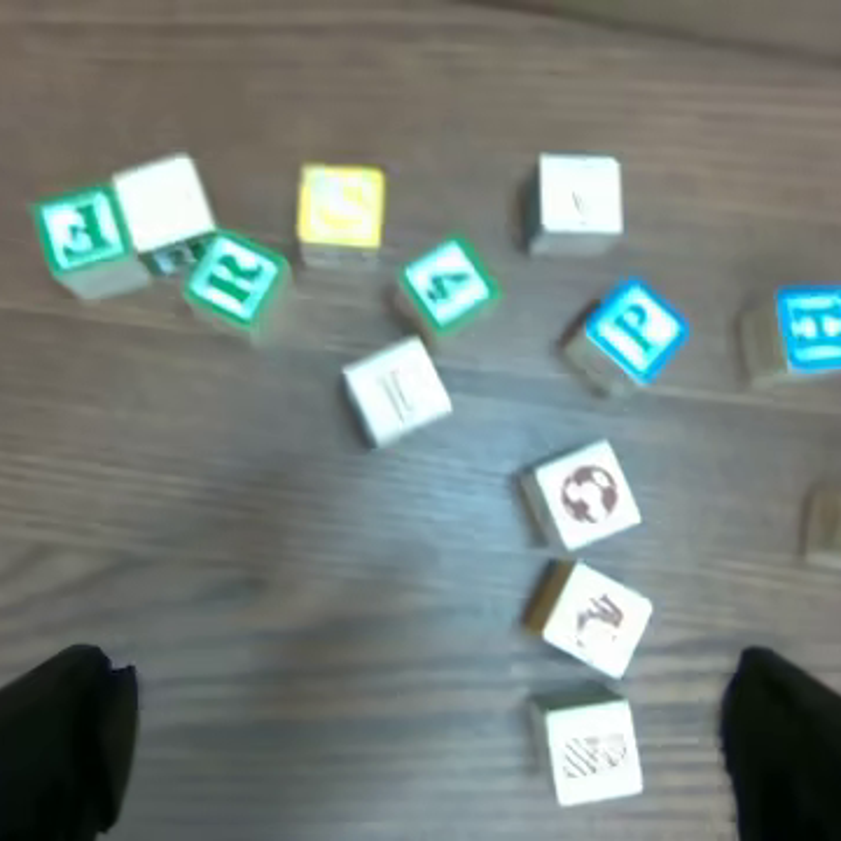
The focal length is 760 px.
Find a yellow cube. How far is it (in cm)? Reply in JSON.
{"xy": [342, 209], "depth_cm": 27.9}
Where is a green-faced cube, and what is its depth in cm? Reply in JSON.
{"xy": [82, 230], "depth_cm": 27.3}
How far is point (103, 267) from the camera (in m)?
0.28
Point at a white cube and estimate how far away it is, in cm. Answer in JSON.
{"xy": [160, 199], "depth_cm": 27.5}
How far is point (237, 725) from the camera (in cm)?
28.2
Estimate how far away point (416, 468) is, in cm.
29.9
